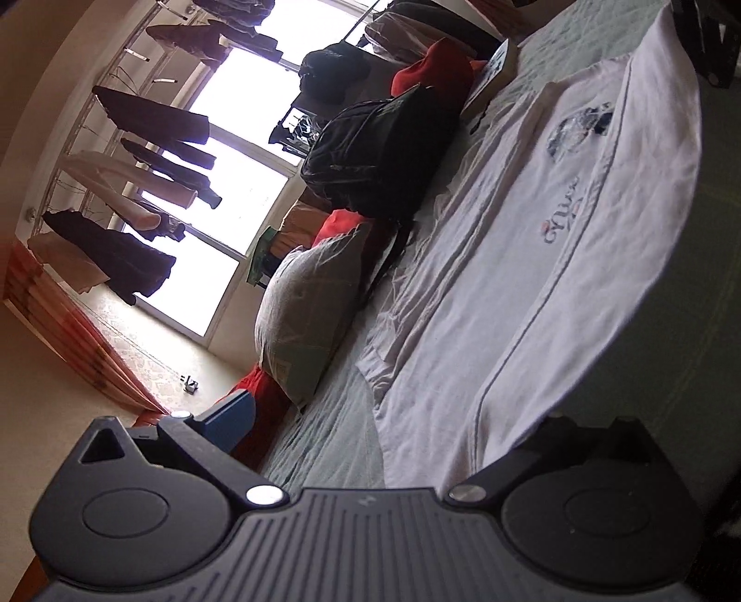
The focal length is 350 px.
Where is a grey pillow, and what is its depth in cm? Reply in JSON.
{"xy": [307, 306], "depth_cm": 78.8}
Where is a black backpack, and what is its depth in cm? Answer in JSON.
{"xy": [374, 159], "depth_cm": 65.3}
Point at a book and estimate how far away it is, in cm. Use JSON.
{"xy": [500, 70], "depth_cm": 56.9}
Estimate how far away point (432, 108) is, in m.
0.674
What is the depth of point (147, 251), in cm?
181.8
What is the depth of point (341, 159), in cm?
72.7
